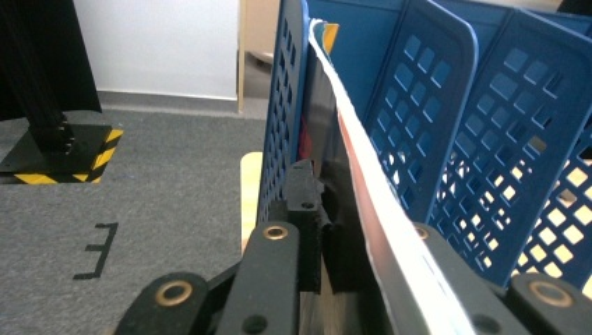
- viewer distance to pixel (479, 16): 0.21 meters
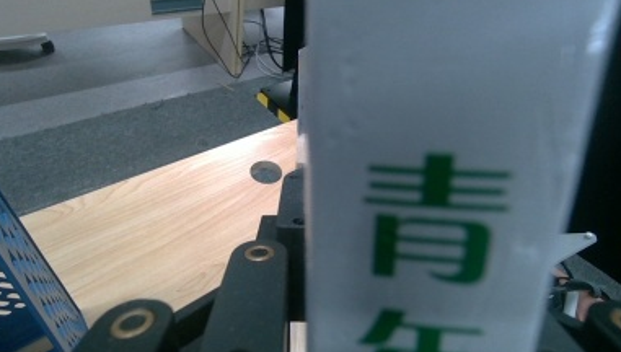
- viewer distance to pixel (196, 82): 1.72 meters
